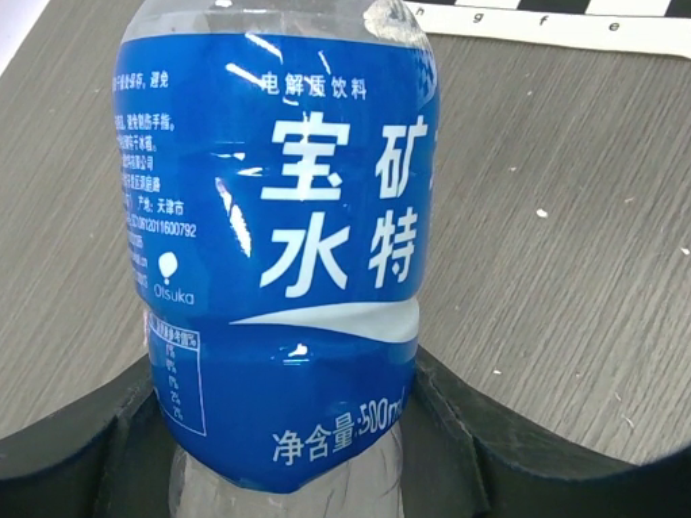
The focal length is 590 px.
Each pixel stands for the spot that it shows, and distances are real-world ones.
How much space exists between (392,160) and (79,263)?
36.9 cm

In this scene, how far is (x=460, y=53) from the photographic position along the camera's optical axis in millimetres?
343

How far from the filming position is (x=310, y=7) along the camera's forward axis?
87 mm

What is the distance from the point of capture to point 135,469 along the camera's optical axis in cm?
9.0

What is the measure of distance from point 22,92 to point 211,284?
525 mm

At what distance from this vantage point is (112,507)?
7.8 cm

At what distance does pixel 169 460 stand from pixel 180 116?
0.07m

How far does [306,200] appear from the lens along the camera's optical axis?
86 mm

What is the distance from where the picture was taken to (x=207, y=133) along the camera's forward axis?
83 millimetres

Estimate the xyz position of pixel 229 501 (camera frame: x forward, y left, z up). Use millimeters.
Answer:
(104, 22, -45)

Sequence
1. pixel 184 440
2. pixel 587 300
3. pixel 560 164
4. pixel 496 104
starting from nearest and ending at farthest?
pixel 184 440
pixel 587 300
pixel 560 164
pixel 496 104

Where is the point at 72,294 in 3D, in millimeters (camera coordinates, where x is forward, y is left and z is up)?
(393, 191, -25)

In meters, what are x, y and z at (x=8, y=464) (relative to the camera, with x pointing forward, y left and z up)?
(0.065, 0.040, -0.024)

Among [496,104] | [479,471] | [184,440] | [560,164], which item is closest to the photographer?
[479,471]

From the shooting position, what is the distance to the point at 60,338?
0.38 m

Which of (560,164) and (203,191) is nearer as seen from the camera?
(203,191)

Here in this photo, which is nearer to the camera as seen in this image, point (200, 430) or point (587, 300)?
point (200, 430)

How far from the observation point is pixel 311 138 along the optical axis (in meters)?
0.08

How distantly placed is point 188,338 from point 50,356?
1.128 ft

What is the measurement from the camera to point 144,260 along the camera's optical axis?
3.68 inches

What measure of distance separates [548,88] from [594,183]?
0.06 m

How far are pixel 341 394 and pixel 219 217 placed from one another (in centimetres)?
3.4
